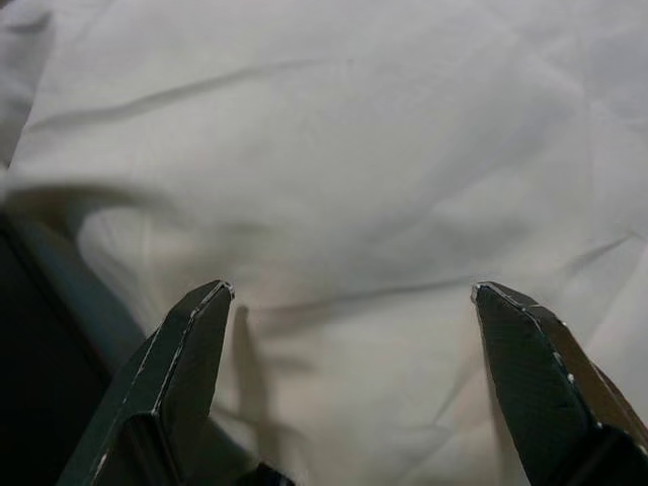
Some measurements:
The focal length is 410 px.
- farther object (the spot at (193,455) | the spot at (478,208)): spot at (478,208)
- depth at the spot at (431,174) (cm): 11.2
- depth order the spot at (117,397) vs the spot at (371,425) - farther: spot at (371,425)
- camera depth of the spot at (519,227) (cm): 11.7
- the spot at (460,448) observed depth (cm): 11.1
